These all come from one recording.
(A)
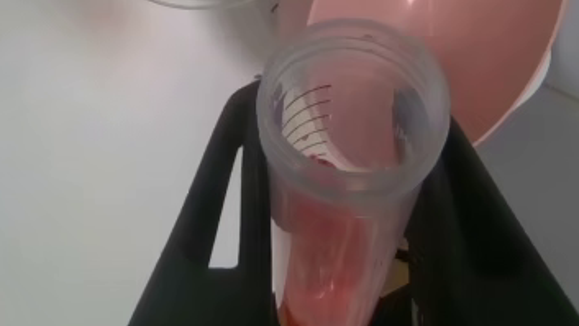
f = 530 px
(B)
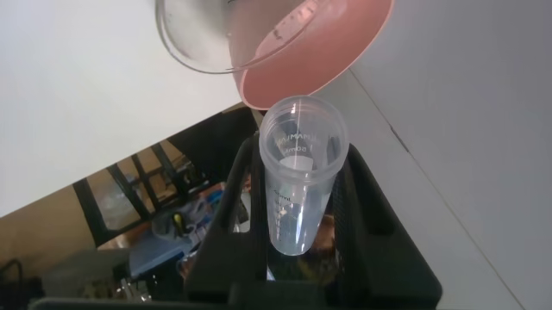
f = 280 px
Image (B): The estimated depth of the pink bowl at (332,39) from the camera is 29.6 centimeters.
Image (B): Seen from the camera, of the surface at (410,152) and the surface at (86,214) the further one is the surface at (86,214).
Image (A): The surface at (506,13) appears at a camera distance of 28.2 centimeters.
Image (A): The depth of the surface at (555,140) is 46.9 centimeters.
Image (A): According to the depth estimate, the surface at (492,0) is 28.4 centimeters from the camera.
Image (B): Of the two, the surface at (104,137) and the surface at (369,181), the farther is the surface at (104,137).
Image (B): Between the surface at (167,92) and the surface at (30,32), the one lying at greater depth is the surface at (167,92).
